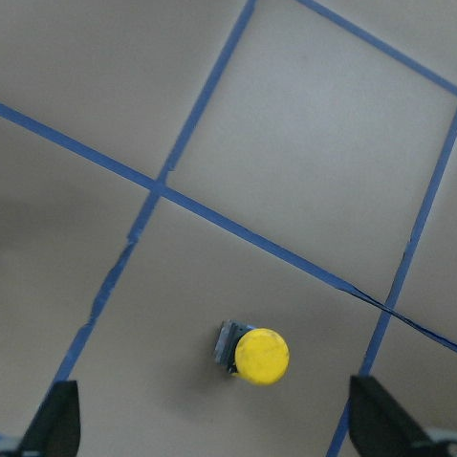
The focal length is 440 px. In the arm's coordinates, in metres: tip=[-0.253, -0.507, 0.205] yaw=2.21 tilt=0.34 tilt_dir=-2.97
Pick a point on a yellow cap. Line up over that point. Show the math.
Yellow cap: at (262, 351)
Where the gripper would land: (153, 347)
Offset right in the picture ≈ 0.066 m
Offset up in the picture ≈ 0.000 m
Picture right, in the arm's axes = (cos(yaw), sin(yaw)) = (cos(2.21), sin(2.21)) = (-0.597, 0.803)
Picture up, in the arm's axes = (-sin(yaw), cos(yaw)) = (-0.803, -0.597)
Move = offset right × picture right + offset up × picture up = 0.066 × (-0.597, 0.803) + 0.000 × (-0.803, -0.597) = (-0.039, 0.053) m
New position = tip + move = (-0.253, -0.507) + (-0.039, 0.053) = (-0.292, -0.454) m
Length of the move = √((-0.039)² + 0.053²) = 0.066 m
Already lined up (within 0.02 m)? 0.066 ≥ 0.02, so no
